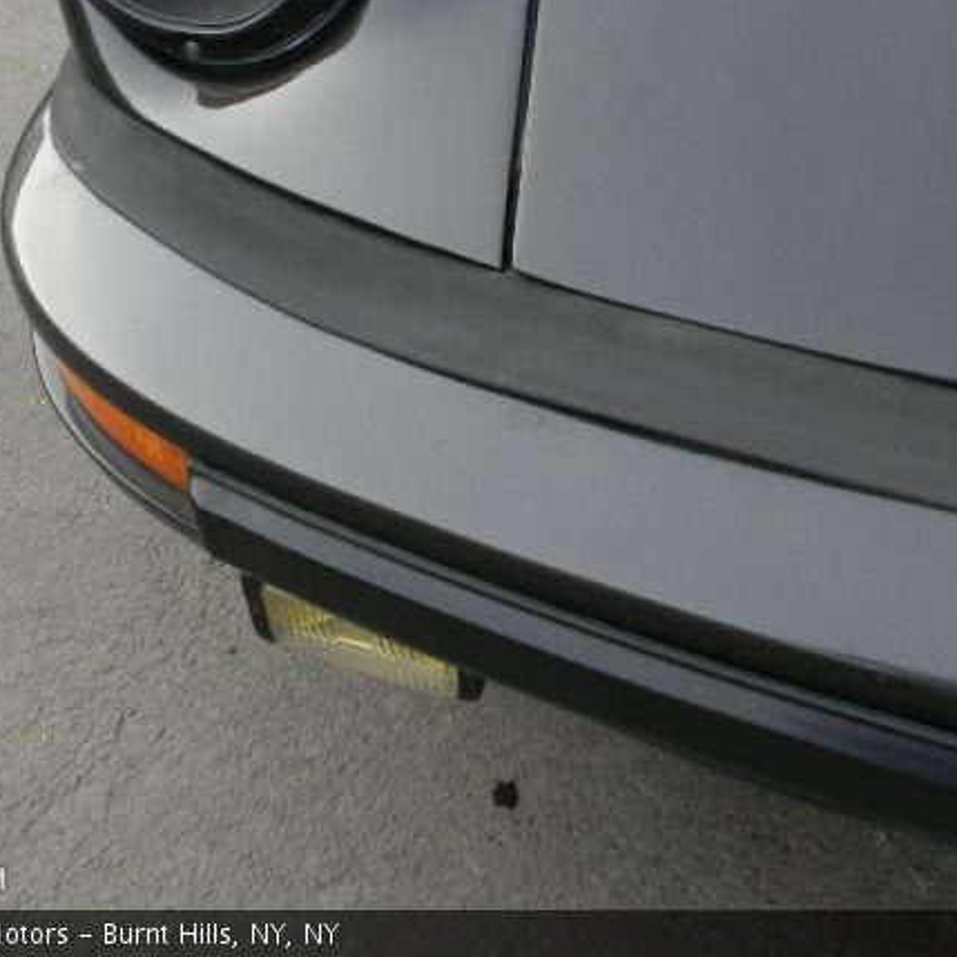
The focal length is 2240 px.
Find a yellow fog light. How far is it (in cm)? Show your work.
Location: (351, 643)
Opposite edges: (244, 596), (478, 694)
Apparent size = sqrt((478 - 244)^2 + (694 - 596)^2) = 254 px
Real size: about 14.3 cm
Distance from the camera = focal length * real size / apparent size = 2240 * 14.3 / 254 = 126.1 cm
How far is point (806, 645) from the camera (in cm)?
104.1
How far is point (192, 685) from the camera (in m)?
1.603
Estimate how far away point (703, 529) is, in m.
1.064
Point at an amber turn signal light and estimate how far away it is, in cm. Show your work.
Location: (130, 433)
Opposite edges: (59, 369), (186, 480)
Apparent size = sqrt((186 - 59)^2 + (480 - 369)^2) = 169 px
Real size: about 9.2 cm
Distance from the camera = focal length * real size / apparent size = 2240 * 9.2 / 169 = 121.9 cm
